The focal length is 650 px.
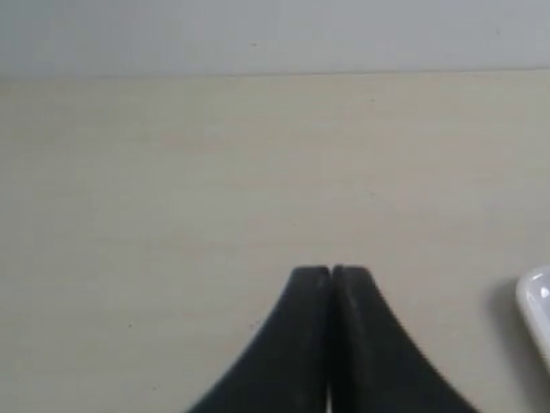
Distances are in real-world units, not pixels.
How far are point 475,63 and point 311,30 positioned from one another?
0.179 meters

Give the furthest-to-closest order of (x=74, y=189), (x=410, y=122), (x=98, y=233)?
(x=410, y=122) > (x=74, y=189) > (x=98, y=233)

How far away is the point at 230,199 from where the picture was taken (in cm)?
49.6

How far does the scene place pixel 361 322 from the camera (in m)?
0.095

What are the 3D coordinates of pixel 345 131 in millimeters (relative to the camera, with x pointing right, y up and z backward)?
(62, 66, -576)

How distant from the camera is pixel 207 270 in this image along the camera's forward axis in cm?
43.2

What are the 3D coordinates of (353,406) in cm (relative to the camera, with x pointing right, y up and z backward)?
(0.9, -2.3, -7.9)

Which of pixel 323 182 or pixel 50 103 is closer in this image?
pixel 323 182

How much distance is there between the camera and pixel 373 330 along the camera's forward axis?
0.304 feet

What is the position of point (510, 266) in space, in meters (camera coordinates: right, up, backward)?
(0.152, -0.039, -0.420)

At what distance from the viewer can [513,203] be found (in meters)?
0.476

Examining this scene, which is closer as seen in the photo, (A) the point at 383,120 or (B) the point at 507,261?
(B) the point at 507,261

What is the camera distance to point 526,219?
18.06 inches

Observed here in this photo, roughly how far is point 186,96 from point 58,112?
117 millimetres

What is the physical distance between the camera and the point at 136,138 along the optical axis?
1.909ft

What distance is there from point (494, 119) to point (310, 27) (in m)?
0.204

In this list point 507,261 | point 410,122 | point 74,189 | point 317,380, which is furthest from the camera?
point 410,122

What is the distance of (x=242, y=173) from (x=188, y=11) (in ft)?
0.679

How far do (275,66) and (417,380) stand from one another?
617 millimetres

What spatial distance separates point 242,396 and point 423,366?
23 mm

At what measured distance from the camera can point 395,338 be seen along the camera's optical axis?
91mm

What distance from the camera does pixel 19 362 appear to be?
379 mm
